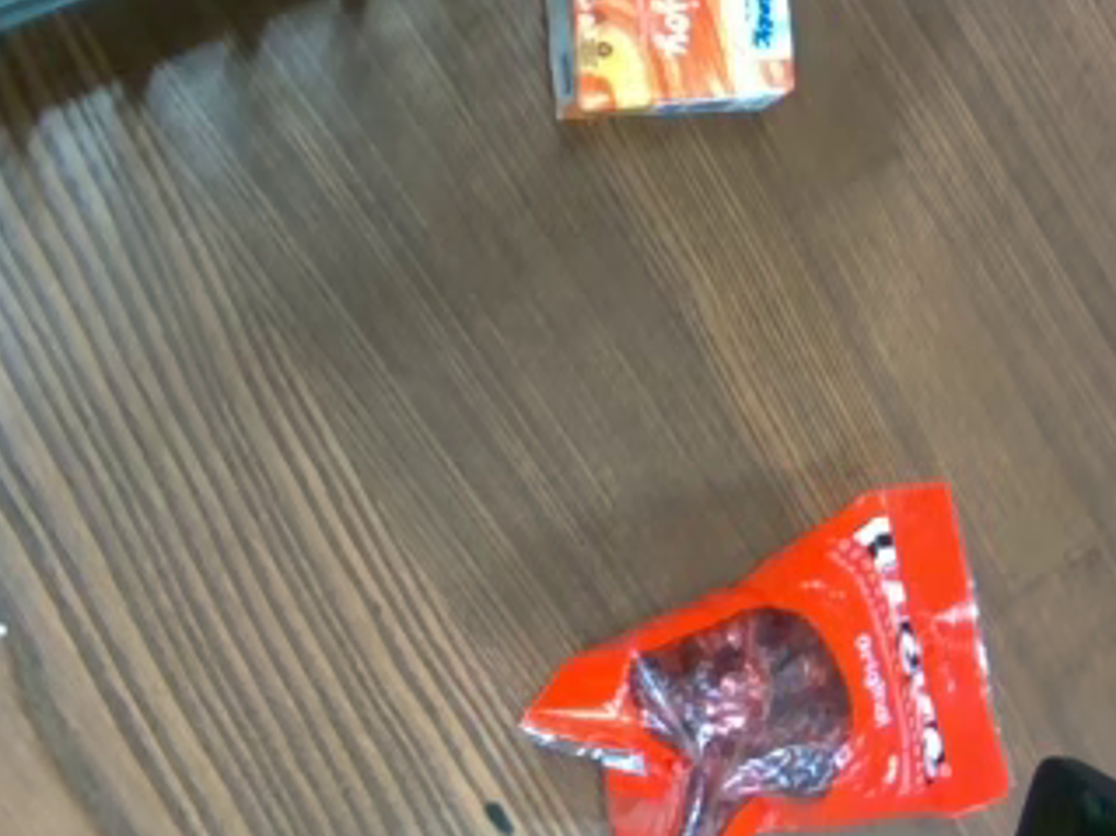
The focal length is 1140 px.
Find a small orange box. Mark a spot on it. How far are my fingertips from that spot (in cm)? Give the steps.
Where the fingertips would meet: pixel (437, 825), depth: about 9.5 cm
Small orange box: pixel (669, 1), depth: about 34.6 cm
Ahead = object depth - fingertip depth = 34.6 - 9.5 = 25.1 cm
Right of the fingertips: about 6.8 cm
Down from the fingertips: about -16.2 cm
Distance = sqrt(ahead^2 + right^2 + down^2) = sqrt(25.1^2 + 6.8^2 + (-16.2)^2) = 30.6 cm
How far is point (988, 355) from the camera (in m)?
0.405
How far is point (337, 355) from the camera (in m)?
0.353
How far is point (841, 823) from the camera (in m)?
0.395
